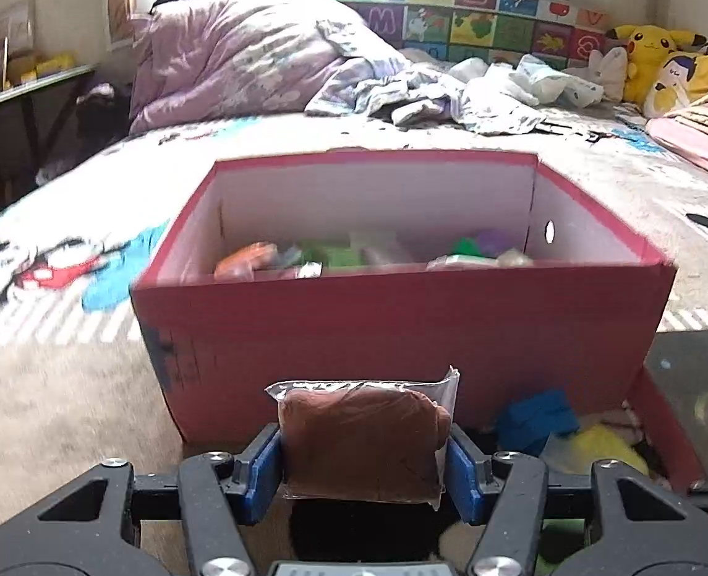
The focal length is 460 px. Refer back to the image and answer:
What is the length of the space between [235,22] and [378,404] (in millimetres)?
1251

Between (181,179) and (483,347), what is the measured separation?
1.896ft

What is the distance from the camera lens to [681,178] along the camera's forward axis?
706mm

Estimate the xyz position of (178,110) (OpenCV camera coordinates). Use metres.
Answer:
(-0.429, -0.442, 1.025)

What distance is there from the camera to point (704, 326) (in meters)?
0.325

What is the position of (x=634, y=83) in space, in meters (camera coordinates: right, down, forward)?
(1.019, -0.778, 1.362)

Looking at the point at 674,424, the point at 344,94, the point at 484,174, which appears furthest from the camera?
the point at 344,94

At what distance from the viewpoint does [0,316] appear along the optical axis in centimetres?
34.9

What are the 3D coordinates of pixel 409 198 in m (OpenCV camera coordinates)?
(0.045, -0.074, 0.374)

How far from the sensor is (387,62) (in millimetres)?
1100

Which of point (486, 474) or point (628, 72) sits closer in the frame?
point (486, 474)

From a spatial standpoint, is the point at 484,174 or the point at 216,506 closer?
the point at 216,506

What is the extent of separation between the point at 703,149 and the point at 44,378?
4.011 ft

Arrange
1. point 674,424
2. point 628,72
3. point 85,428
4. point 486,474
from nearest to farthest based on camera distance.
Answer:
1. point 486,474
2. point 674,424
3. point 85,428
4. point 628,72

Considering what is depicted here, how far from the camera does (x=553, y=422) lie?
0.215 metres

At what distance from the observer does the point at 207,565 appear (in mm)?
60

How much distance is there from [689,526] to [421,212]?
34.0cm

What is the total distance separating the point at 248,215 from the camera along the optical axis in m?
0.374

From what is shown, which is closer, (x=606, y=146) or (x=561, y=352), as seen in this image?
(x=561, y=352)

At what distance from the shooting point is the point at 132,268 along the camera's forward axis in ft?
1.356

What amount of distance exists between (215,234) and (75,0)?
1717mm

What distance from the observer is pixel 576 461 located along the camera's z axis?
211 mm

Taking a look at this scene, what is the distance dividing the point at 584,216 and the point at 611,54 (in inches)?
62.83
